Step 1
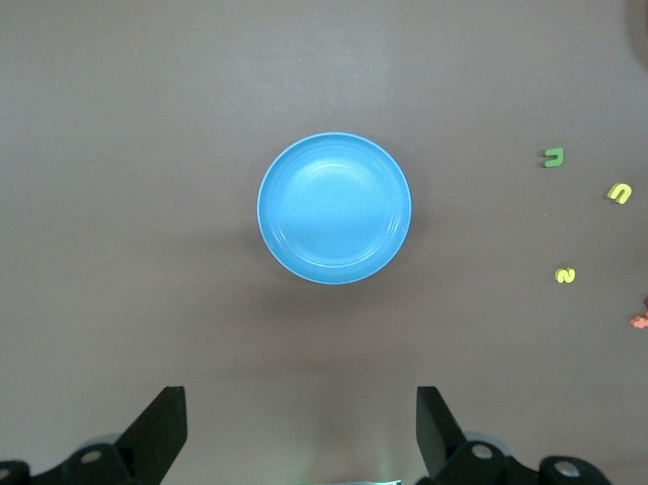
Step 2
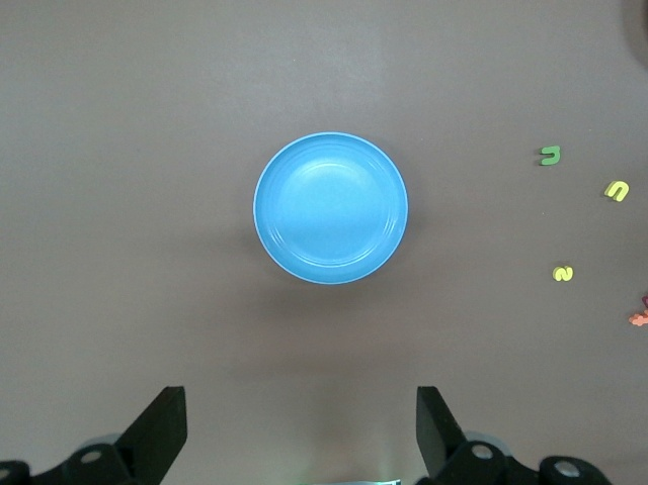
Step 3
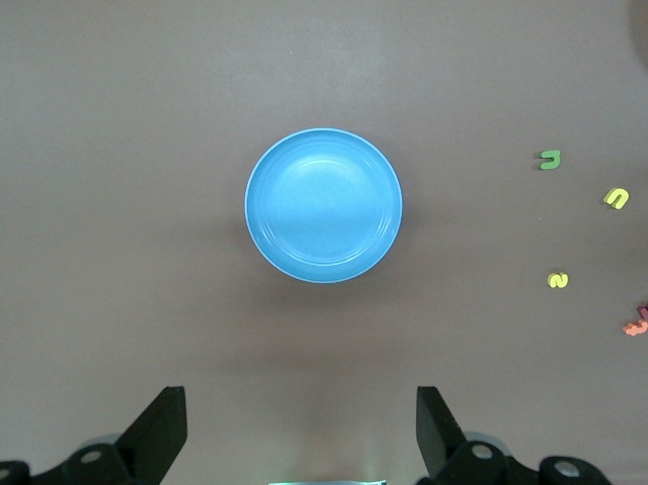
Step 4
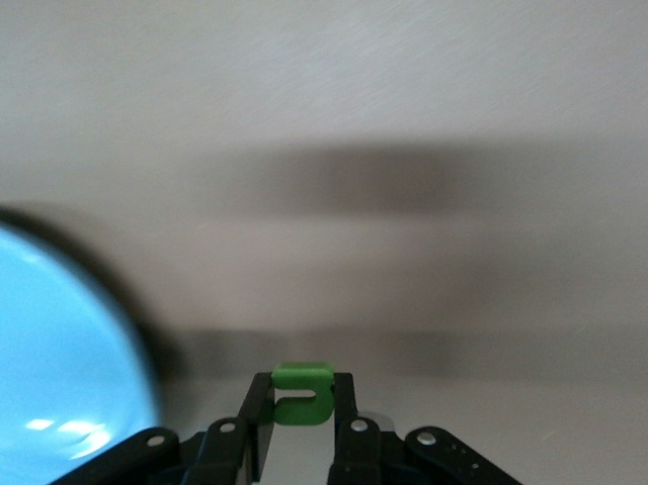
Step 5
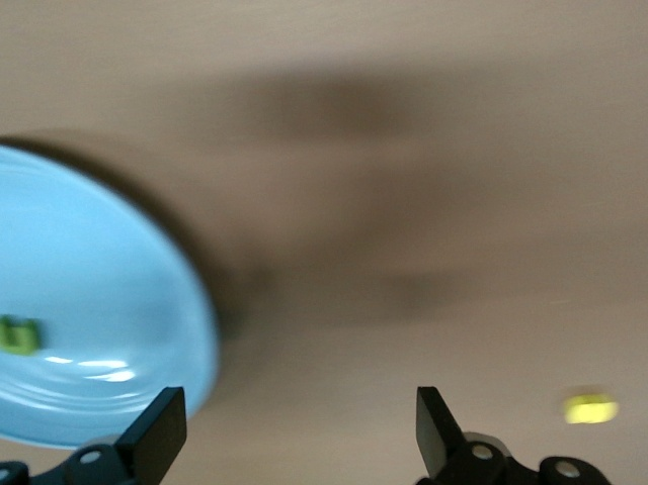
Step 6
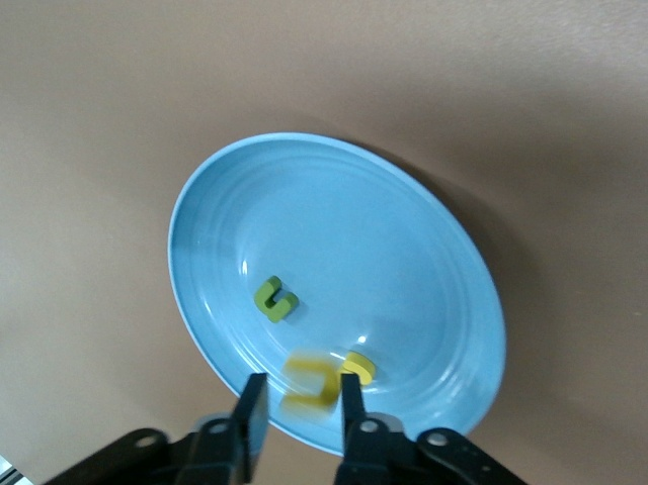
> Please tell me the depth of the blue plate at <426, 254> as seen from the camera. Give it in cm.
approximately 18.3 cm
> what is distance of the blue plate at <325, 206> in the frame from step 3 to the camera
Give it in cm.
approximately 51.0 cm
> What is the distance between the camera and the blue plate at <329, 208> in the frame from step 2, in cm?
approximately 52.0 cm
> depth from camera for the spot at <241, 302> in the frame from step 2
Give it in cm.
approximately 55.6 cm
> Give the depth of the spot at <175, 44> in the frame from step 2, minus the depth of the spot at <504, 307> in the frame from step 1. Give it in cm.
-9.7 cm
